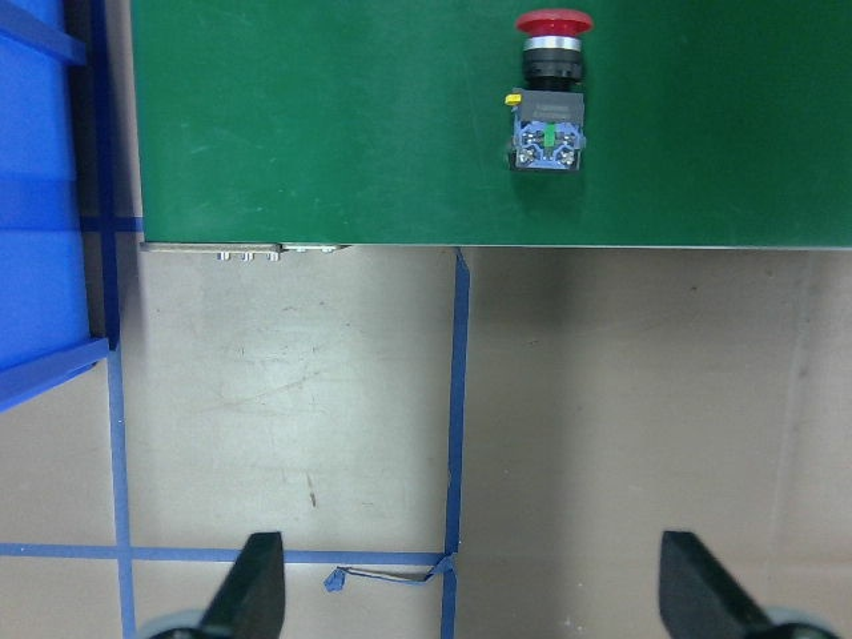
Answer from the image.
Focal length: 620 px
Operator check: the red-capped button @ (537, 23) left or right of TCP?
right
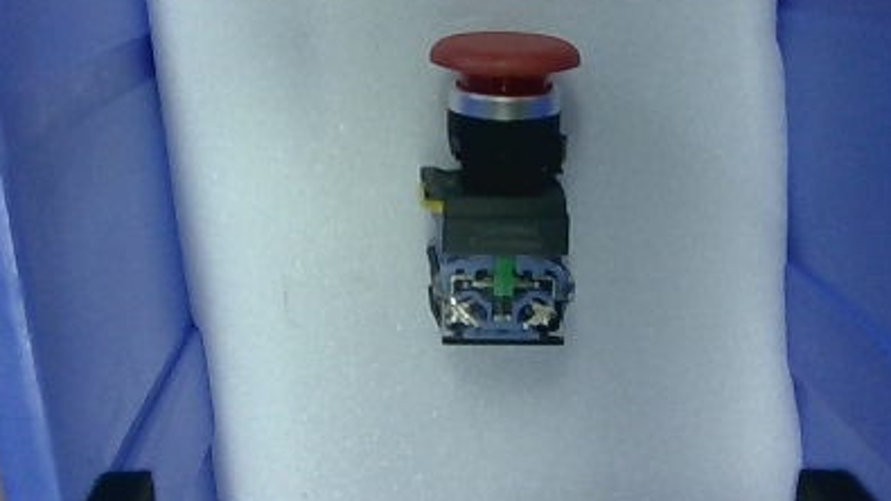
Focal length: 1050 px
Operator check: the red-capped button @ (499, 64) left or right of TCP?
right
